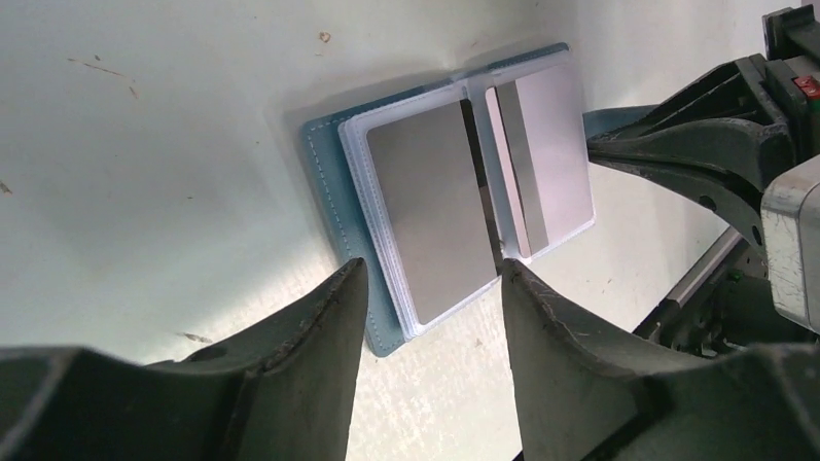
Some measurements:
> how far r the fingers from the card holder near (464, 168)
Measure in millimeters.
62 mm
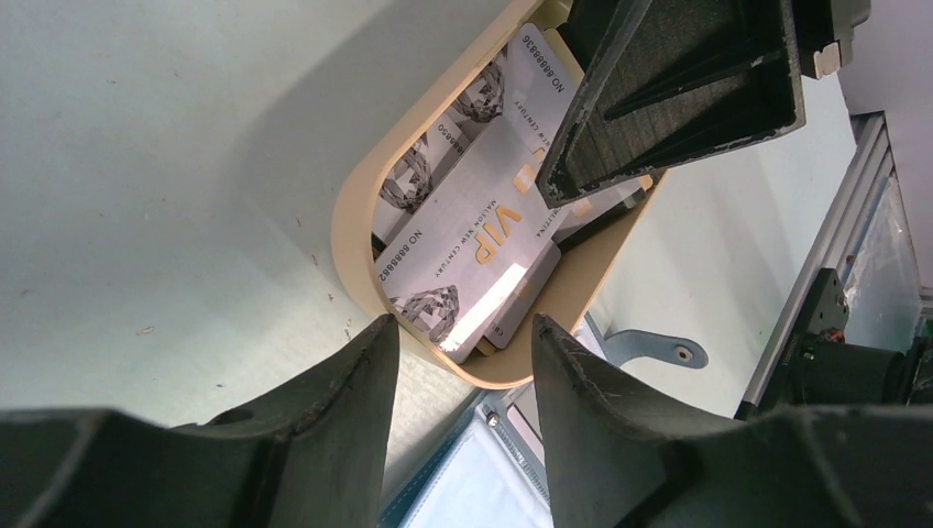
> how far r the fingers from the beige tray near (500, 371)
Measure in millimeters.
42 mm
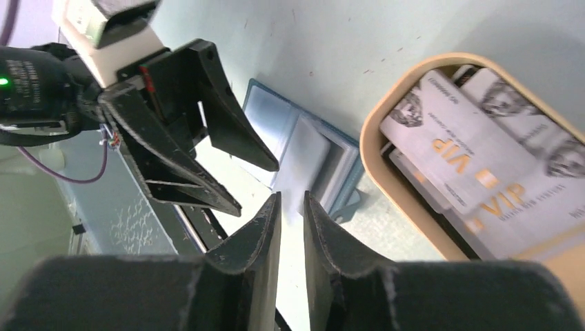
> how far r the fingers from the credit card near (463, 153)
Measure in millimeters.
122 mm
